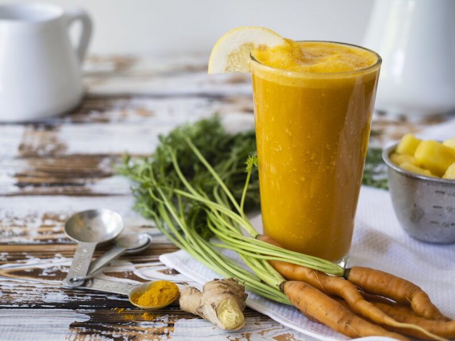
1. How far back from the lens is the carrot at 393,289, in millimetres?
Around 428 mm.
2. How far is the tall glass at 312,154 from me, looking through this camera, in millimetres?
Around 444 mm.
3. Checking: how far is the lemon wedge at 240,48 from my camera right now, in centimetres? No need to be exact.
Around 46 cm.
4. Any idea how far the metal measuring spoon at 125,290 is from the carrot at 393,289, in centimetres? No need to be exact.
Around 17 cm.
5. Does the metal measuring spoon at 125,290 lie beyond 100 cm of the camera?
No.
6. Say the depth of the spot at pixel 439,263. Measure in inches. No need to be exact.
Around 19 in.
